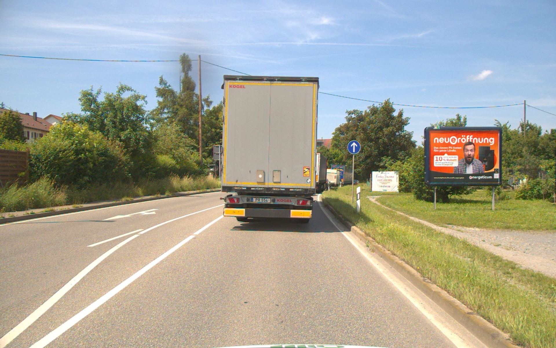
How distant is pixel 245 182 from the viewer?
40.7 ft

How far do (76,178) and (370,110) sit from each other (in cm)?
3395

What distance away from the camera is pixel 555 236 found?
15804 millimetres

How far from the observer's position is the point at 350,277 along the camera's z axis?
708cm

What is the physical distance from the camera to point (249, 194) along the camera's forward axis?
44.4 ft

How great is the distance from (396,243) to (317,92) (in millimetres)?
6049

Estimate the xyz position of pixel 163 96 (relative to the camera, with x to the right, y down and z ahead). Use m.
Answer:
(-13.31, -7.94, 52.43)

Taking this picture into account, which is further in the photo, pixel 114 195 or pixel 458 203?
pixel 458 203

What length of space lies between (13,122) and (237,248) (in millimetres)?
54195

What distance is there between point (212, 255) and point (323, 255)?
2088 mm

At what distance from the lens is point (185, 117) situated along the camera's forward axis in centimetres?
4989

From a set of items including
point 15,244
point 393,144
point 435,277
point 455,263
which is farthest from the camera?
point 393,144

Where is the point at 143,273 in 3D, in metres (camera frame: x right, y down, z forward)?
(-2.13, 1.48, 7.14)

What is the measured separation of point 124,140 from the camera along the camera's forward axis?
26.5 meters

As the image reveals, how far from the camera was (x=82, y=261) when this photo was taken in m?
7.98

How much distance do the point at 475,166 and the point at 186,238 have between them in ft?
57.6

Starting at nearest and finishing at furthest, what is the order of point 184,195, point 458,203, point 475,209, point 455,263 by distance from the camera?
point 455,263
point 475,209
point 458,203
point 184,195

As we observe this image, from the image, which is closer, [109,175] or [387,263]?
[387,263]

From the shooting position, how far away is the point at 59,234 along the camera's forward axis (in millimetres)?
11139

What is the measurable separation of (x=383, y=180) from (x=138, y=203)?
2592cm

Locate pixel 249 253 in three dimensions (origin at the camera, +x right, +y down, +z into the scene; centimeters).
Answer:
(-65, 151, 904)

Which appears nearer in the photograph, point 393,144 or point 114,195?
point 114,195

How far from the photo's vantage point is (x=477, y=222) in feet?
62.0
